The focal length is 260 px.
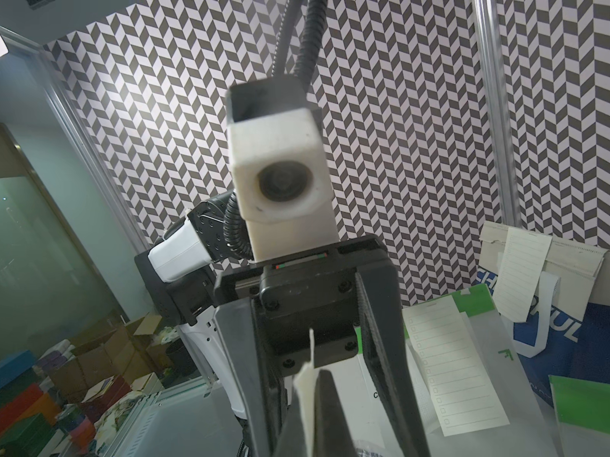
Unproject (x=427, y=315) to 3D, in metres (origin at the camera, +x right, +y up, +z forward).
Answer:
(0.156, -0.104, 0.331)

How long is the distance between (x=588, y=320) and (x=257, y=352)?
45.9 cm

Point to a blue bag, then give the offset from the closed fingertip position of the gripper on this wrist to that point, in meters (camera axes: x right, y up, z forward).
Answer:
(597, 356), offset (0.400, -0.111, 0.269)

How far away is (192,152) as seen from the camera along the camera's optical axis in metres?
0.63

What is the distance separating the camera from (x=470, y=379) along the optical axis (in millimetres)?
285

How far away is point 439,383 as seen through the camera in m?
0.29

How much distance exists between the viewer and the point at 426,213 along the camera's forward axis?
2.458 feet

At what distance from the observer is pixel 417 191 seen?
2.395ft

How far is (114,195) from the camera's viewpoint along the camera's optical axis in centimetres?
63.5

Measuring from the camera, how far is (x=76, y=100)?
590 mm

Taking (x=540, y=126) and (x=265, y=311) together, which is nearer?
(x=265, y=311)

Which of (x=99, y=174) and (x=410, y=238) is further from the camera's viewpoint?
(x=410, y=238)

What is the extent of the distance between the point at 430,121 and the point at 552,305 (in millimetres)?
476

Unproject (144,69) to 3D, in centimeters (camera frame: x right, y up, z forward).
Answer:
(-37.0, 34.0, 58.4)

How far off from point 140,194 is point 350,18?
651 mm

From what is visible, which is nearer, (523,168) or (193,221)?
(193,221)

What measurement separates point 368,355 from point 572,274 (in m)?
0.39

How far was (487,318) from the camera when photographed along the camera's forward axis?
34.3 cm
